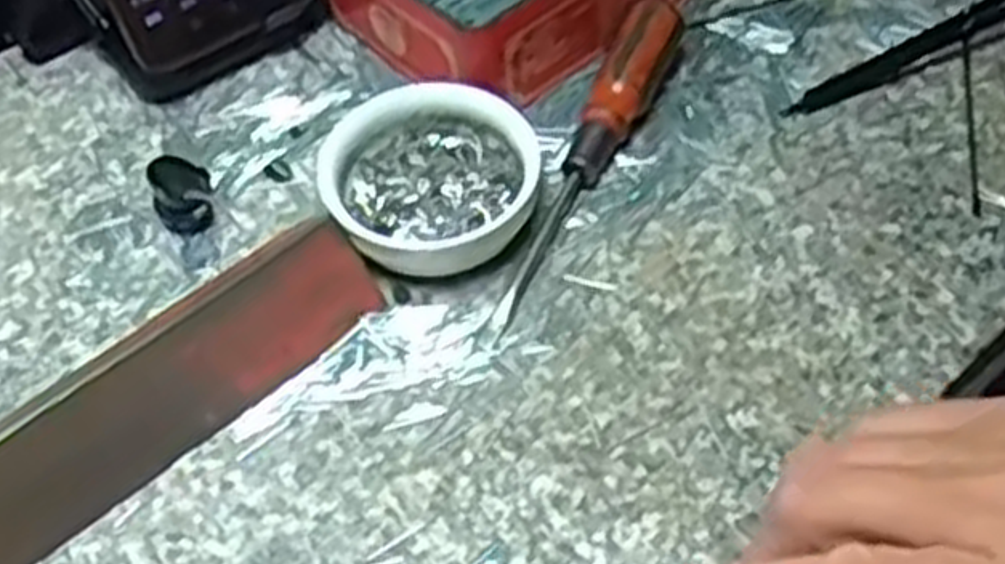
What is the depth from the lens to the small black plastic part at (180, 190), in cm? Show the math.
Edge pixels: (180, 157), (180, 235)
Actual size across the line of sight: about 2.7 cm
Size in pixels = 235 - 157 = 78 px
Focal length: about 1250 px
Distance from the camera = focal length * actual size / size in pixels = 1250 * 2.7 / 78 = 43.3 cm
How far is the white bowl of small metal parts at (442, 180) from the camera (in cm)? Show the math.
Edge pixels: (316, 180), (540, 180)
Actual size across the line of sight: about 7.5 cm
Size in pixels = 540 - 316 = 224 px
Distance from the camera = focal length * actual size / size in pixels = 1250 * 7.5 / 224 = 41.9 cm
